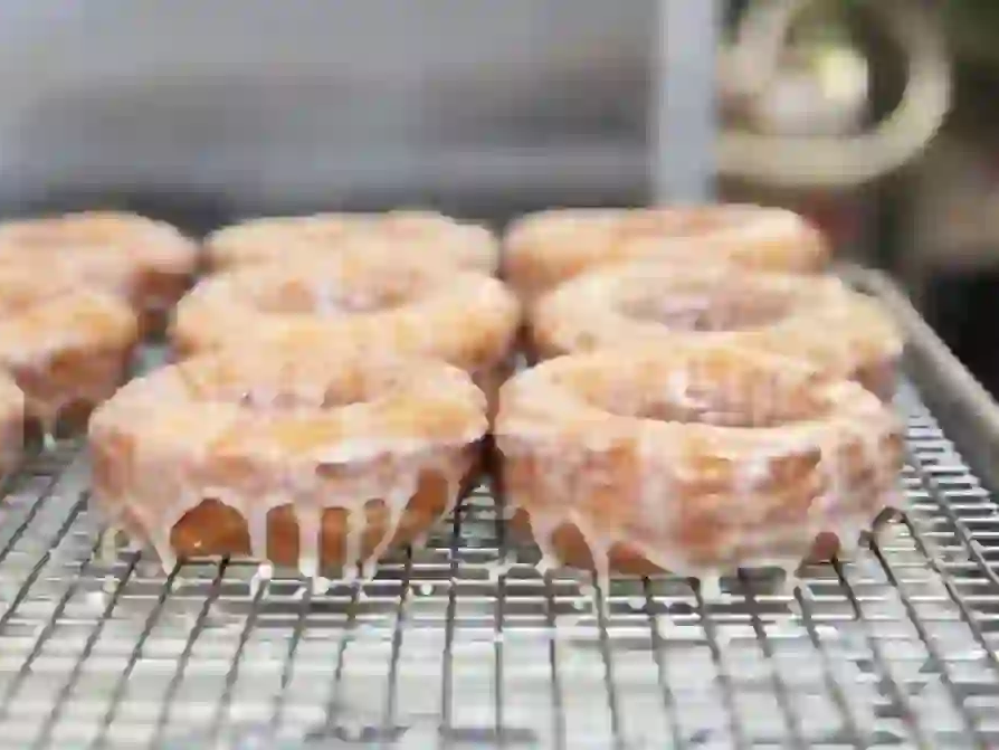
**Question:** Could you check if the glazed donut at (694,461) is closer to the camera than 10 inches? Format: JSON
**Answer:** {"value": false}

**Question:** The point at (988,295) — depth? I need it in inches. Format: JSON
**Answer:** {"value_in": 27.8}

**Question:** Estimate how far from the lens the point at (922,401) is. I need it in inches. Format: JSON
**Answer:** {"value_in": 25.0}

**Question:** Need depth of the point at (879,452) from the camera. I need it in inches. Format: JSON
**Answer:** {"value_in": 20.8}

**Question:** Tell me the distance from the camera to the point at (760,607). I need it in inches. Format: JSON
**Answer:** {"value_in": 20.2}

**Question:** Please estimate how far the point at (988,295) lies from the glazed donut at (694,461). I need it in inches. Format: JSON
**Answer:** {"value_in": 9.0}

